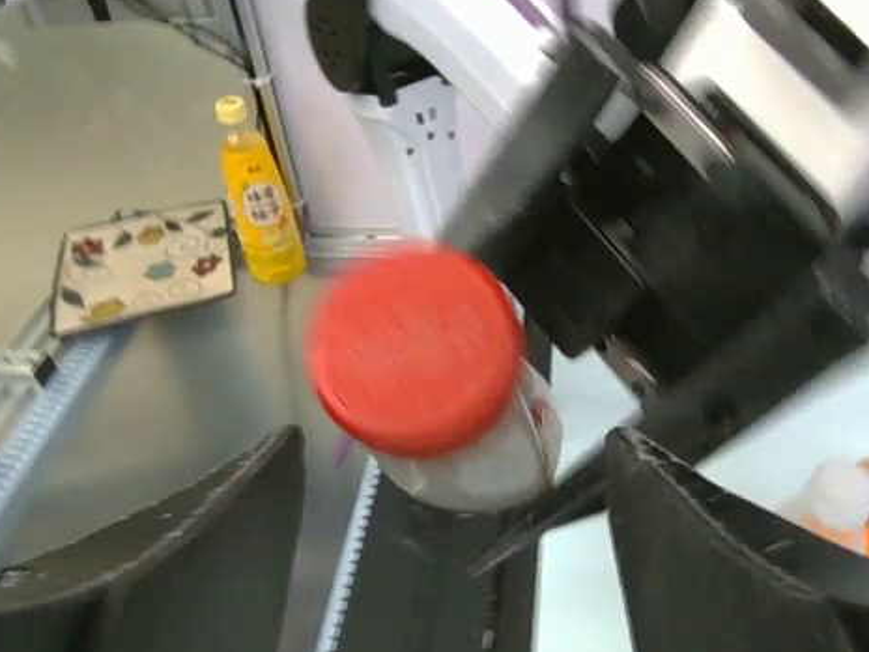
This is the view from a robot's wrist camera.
The yellow bottle measures 6 cm across.
The scene depth at the cap is 13 cm.
The z-distance from the camera to the yellow bottle is 79 cm.
